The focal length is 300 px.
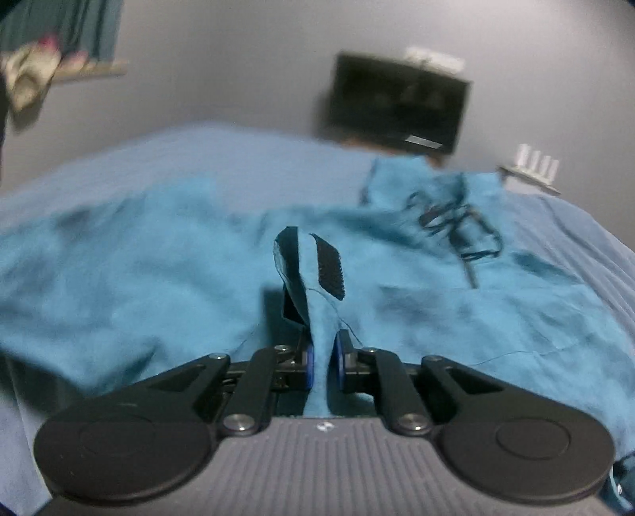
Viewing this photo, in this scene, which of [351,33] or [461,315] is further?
[351,33]

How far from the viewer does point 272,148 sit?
0.672 meters

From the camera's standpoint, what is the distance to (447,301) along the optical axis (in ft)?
0.885

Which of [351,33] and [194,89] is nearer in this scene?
[351,33]

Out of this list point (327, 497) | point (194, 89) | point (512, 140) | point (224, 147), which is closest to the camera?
point (327, 497)

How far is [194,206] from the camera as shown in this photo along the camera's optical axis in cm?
25.4

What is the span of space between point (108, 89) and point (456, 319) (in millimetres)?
2270

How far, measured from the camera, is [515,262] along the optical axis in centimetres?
39.2

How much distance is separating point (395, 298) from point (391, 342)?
0.052 meters

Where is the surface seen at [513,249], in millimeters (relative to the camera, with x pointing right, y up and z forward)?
(312, 25, 419)

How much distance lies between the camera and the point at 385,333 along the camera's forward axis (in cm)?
22.7

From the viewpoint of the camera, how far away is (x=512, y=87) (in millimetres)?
1427

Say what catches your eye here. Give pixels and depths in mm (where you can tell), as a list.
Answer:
- dark TV screen (397, 107): 1610 mm
- large teal jacket (138, 278)
- sleeve cuff (302, 270)
- black fastener strip (330, 270)
- window ledge (91, 71)
- white router (535, 162): 1595 mm

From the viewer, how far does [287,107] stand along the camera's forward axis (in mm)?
1985

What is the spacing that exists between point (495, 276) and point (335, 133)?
1.889 m

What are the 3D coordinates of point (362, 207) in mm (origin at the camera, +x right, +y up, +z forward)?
(46, 71, 362)

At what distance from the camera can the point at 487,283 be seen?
0.330 meters

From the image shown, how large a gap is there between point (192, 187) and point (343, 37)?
2.066 meters
